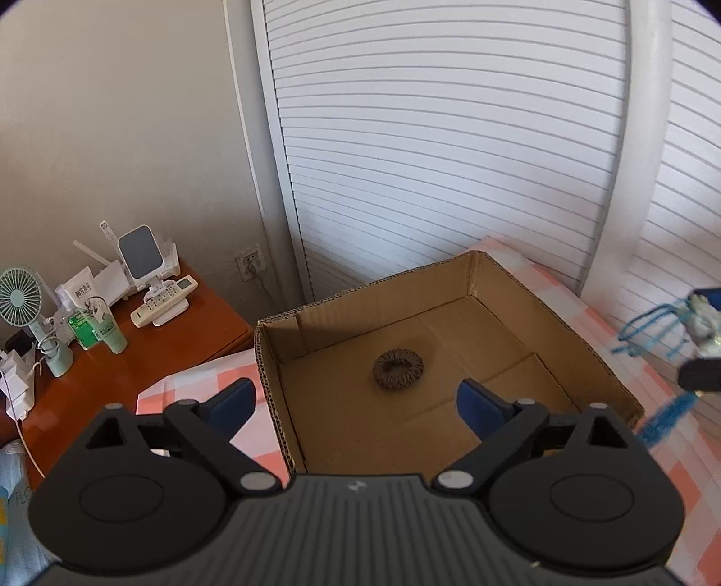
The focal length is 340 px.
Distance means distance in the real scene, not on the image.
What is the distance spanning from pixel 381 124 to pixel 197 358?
0.485 metres

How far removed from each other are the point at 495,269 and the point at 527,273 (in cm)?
12.9

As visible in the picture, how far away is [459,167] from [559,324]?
313 mm

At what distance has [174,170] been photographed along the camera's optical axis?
0.651 metres

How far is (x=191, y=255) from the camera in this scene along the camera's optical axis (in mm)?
785

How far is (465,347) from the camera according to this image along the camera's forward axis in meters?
0.330

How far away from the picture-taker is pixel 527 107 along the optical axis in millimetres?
344

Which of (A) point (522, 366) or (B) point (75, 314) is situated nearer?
(A) point (522, 366)

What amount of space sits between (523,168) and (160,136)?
0.715 metres

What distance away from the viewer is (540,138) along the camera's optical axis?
14.01 inches

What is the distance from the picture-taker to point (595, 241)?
37.0 cm

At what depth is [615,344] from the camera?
315 mm

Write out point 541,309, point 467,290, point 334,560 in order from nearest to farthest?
point 334,560 < point 541,309 < point 467,290

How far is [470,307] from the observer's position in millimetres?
374

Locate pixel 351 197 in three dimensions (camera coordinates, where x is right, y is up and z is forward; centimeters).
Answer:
(-1.3, 22.1, 69.6)

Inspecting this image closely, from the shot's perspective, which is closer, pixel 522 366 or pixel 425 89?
pixel 522 366

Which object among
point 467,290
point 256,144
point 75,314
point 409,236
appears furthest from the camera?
point 256,144

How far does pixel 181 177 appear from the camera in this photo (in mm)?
674

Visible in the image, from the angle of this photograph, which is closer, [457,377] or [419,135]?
[457,377]

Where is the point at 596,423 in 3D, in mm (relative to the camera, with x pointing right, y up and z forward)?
(68, -35, 74)

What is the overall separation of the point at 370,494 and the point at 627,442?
0.220ft

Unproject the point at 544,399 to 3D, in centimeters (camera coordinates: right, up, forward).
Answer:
(17.2, -9.0, 26.7)

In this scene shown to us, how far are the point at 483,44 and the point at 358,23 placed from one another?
0.756ft
